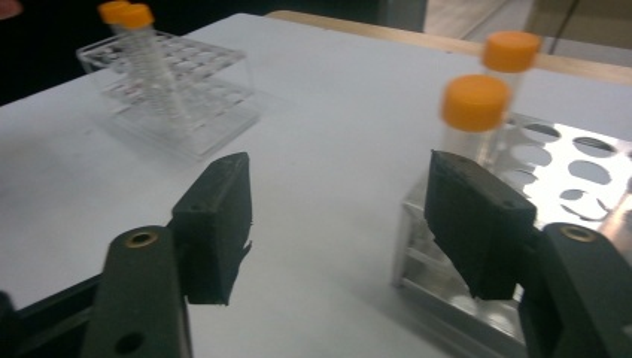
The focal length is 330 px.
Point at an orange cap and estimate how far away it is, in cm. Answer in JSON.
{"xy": [512, 46], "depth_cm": 13.2}
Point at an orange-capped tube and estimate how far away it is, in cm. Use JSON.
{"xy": [477, 93], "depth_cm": 10.7}
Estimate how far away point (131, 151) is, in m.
0.32
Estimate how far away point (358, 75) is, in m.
0.40
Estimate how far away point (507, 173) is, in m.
0.15
